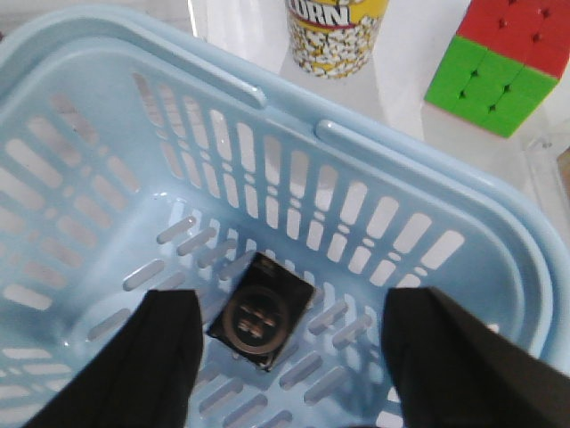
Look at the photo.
the round logo span across:
2.0 in
